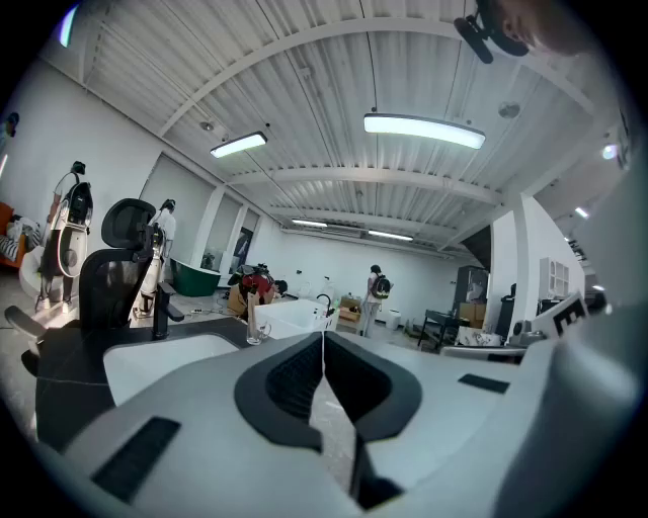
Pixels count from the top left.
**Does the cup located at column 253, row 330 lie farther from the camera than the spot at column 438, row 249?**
Nope

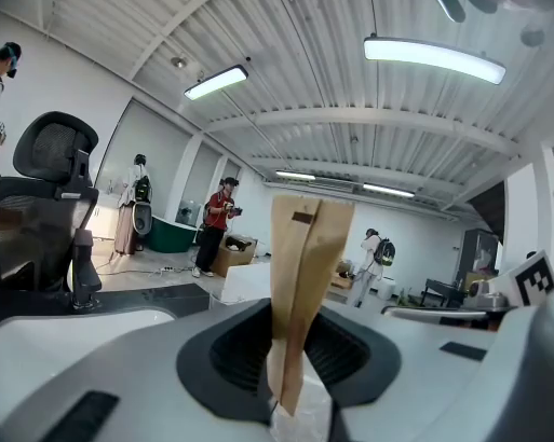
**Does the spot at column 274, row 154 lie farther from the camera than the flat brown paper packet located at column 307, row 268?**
Yep

